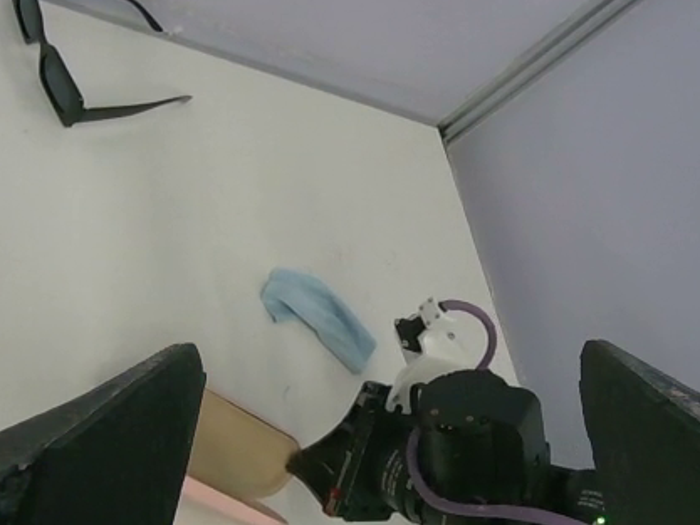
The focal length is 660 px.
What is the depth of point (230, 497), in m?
0.509
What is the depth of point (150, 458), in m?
0.115
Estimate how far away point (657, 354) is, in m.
0.802
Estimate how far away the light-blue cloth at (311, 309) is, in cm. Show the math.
Physical size ≈ 13.5 cm
Endpoints: (267, 281), (373, 350)
Size in pixels = √((373 - 267)² + (350 - 281)²) = 126 px
Depth = focal length × physical size / size in pixels = 660 × 13.5 / 126 = 70.7 cm
